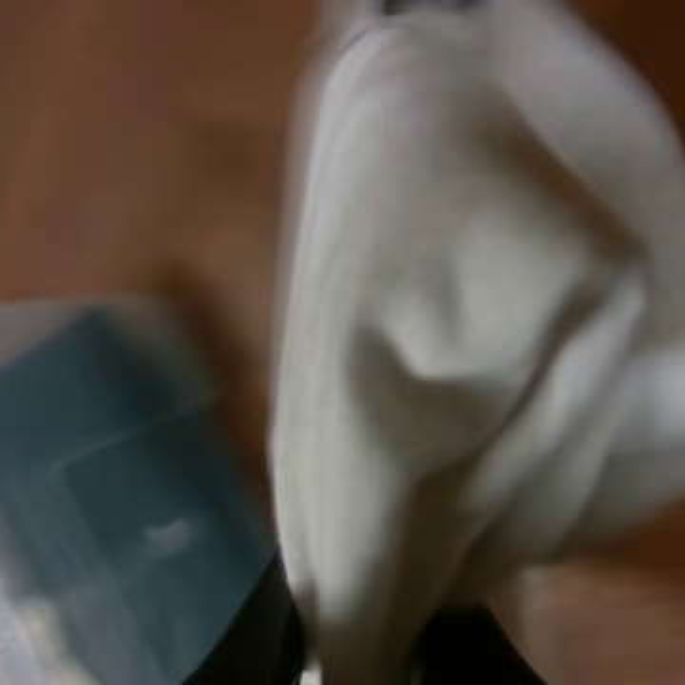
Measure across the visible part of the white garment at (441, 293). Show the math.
True span ≈ 19.4 cm
Edge pixels: (322, 60), (573, 549)
Span in pixels = √((573 - 322)² + (549 - 60)²) = 550 px
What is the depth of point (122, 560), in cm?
24.9
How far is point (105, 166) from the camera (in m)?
0.336
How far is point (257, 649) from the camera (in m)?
0.060
